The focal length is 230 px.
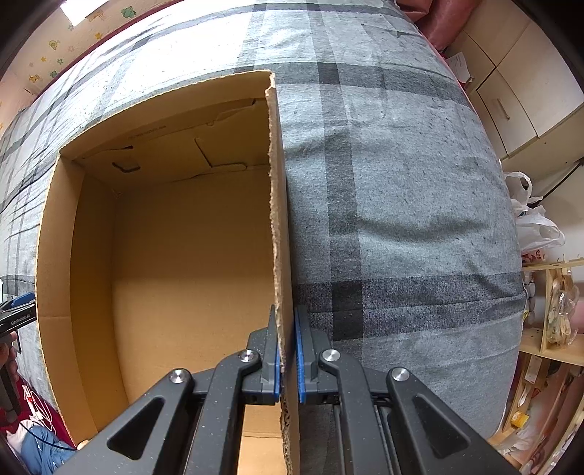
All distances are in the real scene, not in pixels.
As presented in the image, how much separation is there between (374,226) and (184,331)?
20.9 centimetres

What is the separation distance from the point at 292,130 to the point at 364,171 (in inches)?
3.44

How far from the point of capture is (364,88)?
0.724 ft

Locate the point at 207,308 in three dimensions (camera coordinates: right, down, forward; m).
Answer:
(-0.075, 0.051, 0.196)

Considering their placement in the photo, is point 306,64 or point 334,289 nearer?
point 334,289

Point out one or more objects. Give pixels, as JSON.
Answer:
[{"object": "wooden shelf", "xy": [548, 311]}]

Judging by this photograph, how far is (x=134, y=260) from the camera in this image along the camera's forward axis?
0.205 m

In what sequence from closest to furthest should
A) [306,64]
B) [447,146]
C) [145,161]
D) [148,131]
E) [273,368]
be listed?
[273,368] → [148,131] → [145,161] → [447,146] → [306,64]

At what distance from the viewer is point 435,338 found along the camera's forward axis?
175 millimetres

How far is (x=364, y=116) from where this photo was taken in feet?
0.702

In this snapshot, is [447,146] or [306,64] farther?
[306,64]

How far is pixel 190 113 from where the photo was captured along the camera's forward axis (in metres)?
0.127

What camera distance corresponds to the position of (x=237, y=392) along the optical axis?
0.061 metres

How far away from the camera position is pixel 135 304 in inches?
7.84

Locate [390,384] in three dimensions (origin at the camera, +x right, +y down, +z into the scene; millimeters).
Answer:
(35, 45, 62)

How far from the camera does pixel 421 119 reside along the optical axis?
8.18 inches

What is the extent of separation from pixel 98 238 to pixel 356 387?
273 mm

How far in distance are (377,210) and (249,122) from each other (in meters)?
0.137
